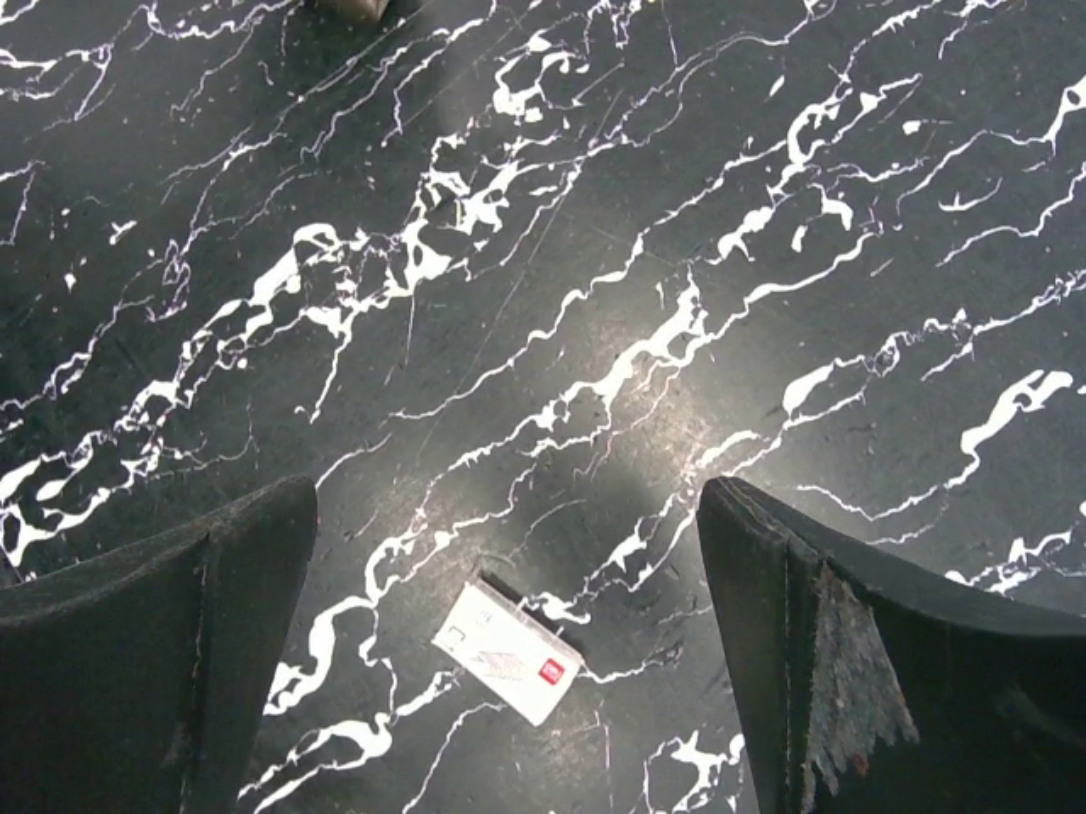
Tell me how long the small whitish-grey staple box is, end to end. I need it in centimetres.
5.5 cm.
How wide should I open the fingers to get around the small whitish-grey staple box (centimetres)?
3.1 cm.
camera to the small whitish-grey staple box distance pls
I need it in centimetres.
26.5 cm.
